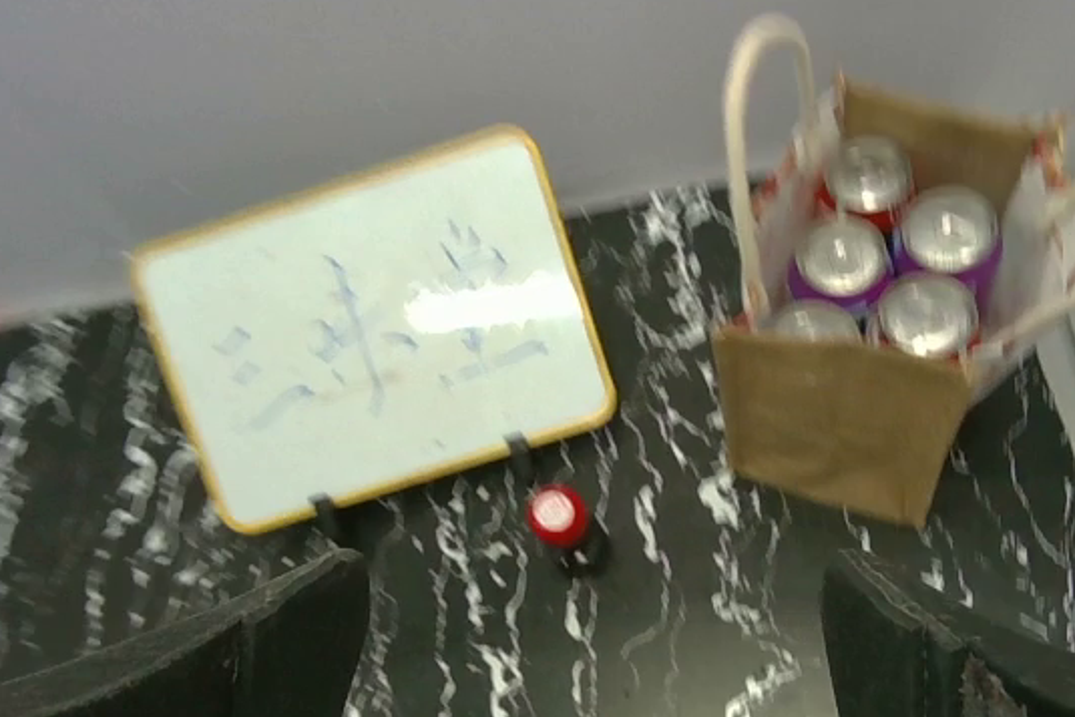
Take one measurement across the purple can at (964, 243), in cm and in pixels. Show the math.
True size ≈ 6.2 cm
Endpoints: (902, 217), (1000, 259)
Size in the image = √((1000 - 902)² + (259 - 217)²) = 107 px
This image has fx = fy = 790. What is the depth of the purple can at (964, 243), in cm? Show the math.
Depth = focal length × true size / size in the image = 790 × 6.2 / 107 = 45.8 cm
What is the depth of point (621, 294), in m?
0.633
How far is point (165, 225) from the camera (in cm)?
67.9
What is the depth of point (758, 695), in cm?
48.6
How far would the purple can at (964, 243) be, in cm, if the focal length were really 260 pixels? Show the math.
Depth = focal length × true size / size in the image = 260 × 6.2 / 107 = 15.1 cm
